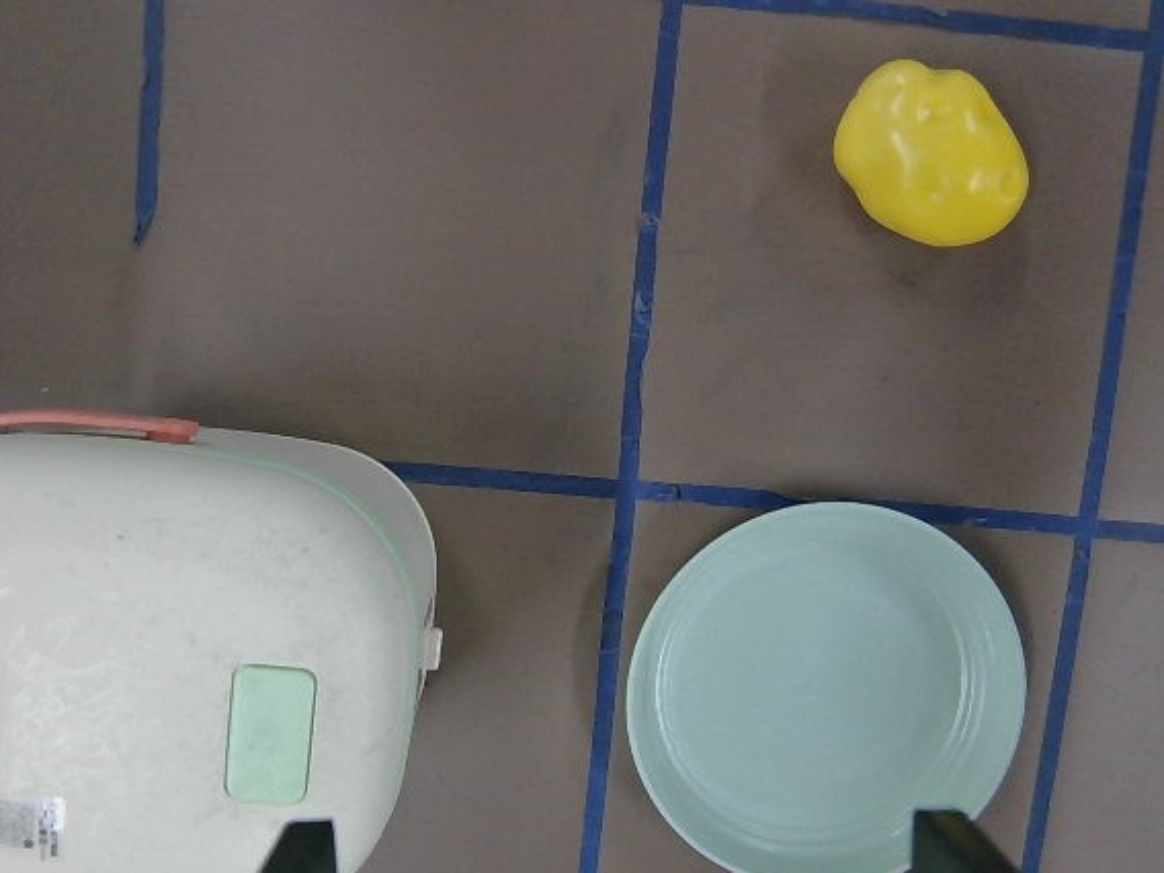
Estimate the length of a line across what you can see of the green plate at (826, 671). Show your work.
Actual size ≈ 20.3 cm
Opposite edges: (666, 819), (982, 568)
Apparent size = √((982 - 666)² + (819 - 568)²) = 404 px
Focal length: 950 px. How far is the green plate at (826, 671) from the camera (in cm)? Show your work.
Depth = focal length · actual size / apparent size = 950 · 20.3 / 404 = 47.7 cm
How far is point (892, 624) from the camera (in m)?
0.49
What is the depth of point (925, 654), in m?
0.49
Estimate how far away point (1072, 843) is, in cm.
51.0
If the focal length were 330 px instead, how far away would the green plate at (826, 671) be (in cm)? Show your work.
Depth = focal length · actual size / apparent size = 330 · 20.3 / 404 = 16.6 cm
